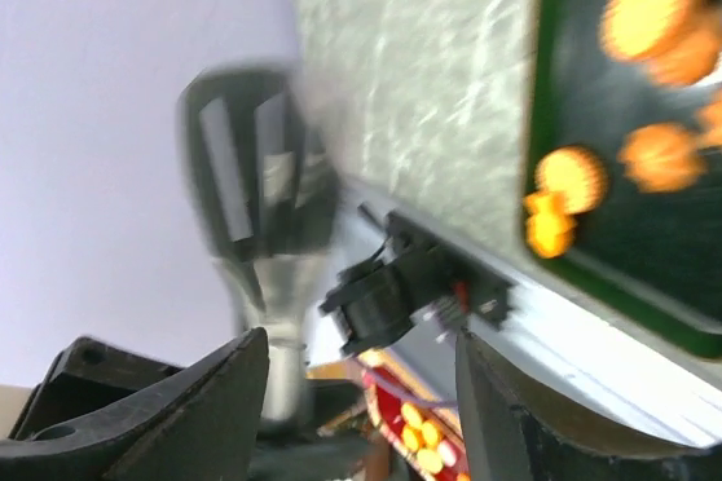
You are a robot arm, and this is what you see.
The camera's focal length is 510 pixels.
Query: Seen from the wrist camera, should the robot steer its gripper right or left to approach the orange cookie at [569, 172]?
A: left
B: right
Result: B
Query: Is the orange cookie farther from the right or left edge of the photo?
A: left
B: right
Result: A
